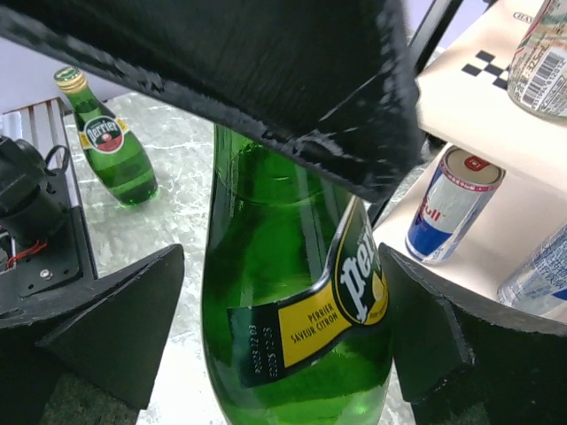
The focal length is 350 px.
<question>Is the silver-and-blue can @ (465, 181) on the left or right of the gripper as seen in the photo?</question>
<answer>right</answer>
<question>How far left or right of the fingertips is the bottle @ (298, 336) in centimetres? Leave out the unit. Positive means right.</question>
<answer>+0.8</answer>
<question>Project the fingertip-to-bottom tier @ (524, 212) vector onto the approach axis: how long is it in centimetres? Leave out the unit.</question>
<answer>19.1</answer>
<question>Is the target, the bottom tier @ (524, 212), left or right of where the fingers are?</question>
<answer>right</answer>
<question>how far do the fingers have to go forward to get to the silver-and-blue can @ (465, 181)
Answer in centimetres. Leave out the unit.</question>
<answer>12.2</answer>
